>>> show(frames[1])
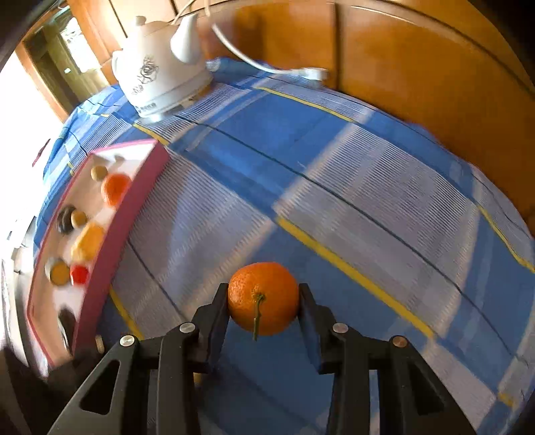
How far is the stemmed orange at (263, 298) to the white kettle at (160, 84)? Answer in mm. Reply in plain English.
approx 315 millimeters
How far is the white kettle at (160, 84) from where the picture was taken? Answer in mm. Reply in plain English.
It's 213 millimeters away.
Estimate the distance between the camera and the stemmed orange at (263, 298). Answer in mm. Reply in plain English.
It's 91 millimeters away.
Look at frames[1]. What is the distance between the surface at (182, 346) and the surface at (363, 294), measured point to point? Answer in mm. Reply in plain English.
Somewhere around 124 millimeters.
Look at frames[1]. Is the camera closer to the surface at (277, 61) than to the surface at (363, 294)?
No.
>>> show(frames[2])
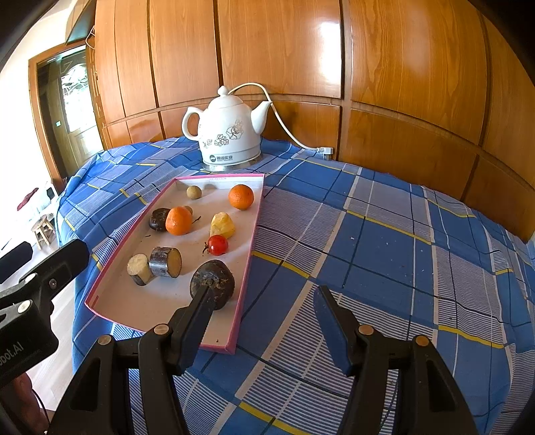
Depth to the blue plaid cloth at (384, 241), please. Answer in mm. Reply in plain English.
The blue plaid cloth at (384, 241) sits about 274 millimeters away.
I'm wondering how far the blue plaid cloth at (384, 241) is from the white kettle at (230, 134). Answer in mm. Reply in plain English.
About 363 millimeters.
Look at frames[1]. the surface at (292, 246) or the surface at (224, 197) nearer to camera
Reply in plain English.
The surface at (292, 246) is closest.
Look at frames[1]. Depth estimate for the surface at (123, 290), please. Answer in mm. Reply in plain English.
Close to 157 millimeters.
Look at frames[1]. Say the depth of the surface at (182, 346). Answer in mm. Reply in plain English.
About 64 millimeters.
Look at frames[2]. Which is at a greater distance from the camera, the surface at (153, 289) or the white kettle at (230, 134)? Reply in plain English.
Looks like the white kettle at (230, 134).
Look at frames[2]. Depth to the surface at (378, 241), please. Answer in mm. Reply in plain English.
Maybe 274 millimeters.
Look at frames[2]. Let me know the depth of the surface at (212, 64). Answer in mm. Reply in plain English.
Looks like 483 millimeters.
